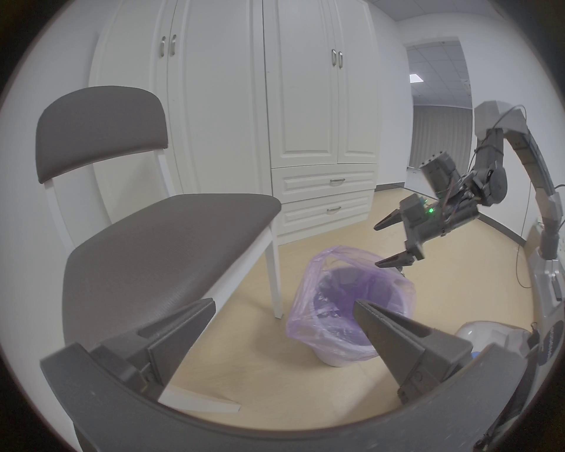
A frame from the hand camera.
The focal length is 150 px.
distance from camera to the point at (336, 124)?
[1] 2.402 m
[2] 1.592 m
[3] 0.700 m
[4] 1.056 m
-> 3
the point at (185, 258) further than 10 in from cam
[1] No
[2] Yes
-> 1
